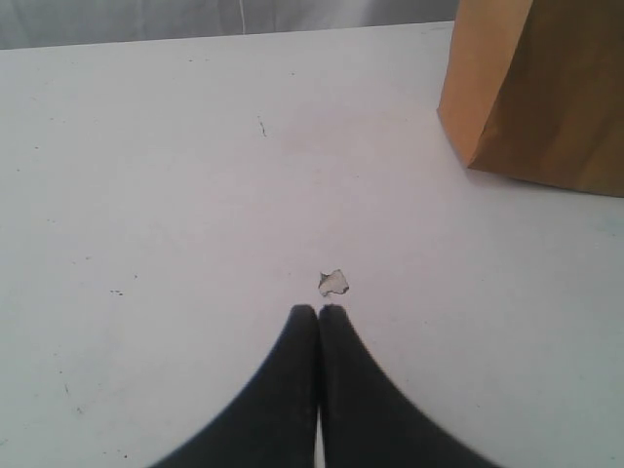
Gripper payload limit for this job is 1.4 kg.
Which one's further back, the spot at pixel [171, 232] or the spot at pixel [77, 345]? Tell me briefly.
The farther one is the spot at pixel [171, 232].

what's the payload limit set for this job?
1.4 kg

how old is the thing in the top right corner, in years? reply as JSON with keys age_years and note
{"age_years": null, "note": "can't tell age from a photo"}

Depth ordering question: the spot at pixel [606, 120] in front of the table at [146, 196] relative to the camera?
Yes

what depth is the spot at pixel [56, 80] at
Roughly is fine. Tell me briefly.
About 23 in from the camera.

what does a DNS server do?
It translates domain names into IP addresses.

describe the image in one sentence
A dark pointed gripper reaches in from the bottom over a worn, pale tabletop with scuffs and a small chipped spot, with a brown boxy object at the top right.

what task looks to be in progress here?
No clear task is visible; the gripper is just over a mostly bare surface and isn't visibly holding anything.

